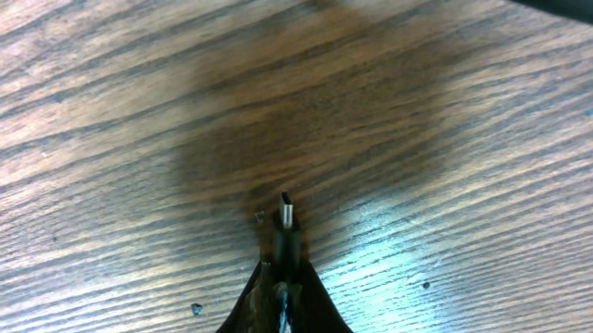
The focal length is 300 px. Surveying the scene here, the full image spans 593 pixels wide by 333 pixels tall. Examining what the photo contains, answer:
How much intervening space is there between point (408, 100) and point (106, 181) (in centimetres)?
8.9

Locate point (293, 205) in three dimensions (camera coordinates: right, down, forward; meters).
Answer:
(0.000, 0.012, 0.089)

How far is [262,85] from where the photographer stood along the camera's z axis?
0.248 feet

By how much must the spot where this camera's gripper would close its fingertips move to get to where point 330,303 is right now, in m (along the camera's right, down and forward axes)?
(0.008, -0.005, -0.030)

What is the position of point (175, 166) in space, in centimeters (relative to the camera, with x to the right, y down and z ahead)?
(-3.4, 0.1, 8.6)

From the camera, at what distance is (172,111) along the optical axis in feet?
0.261

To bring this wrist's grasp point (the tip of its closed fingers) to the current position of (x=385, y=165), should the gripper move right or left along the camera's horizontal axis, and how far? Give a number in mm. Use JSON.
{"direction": "right", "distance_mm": 25}

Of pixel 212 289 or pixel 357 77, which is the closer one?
pixel 357 77

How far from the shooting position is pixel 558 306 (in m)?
0.099

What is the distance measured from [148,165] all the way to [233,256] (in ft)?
0.128

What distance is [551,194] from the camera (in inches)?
3.27

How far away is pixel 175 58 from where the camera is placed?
0.074 m

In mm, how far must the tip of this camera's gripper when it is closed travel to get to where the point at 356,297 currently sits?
25

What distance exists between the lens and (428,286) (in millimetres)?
98

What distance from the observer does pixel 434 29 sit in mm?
68

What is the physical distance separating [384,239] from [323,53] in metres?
0.057

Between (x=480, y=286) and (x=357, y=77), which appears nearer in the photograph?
(x=357, y=77)

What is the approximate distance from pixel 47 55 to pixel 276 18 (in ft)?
0.194

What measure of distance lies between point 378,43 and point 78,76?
0.076 meters

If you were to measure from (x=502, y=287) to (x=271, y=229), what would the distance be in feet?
0.254

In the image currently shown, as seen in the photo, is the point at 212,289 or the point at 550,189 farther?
the point at 212,289

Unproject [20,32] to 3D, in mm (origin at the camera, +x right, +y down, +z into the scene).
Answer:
(-68, -33, 74)

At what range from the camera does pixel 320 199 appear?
0.288 ft

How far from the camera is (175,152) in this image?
8.4 cm

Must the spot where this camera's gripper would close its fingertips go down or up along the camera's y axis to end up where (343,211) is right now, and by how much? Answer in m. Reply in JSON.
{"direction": "up", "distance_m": 0.021}
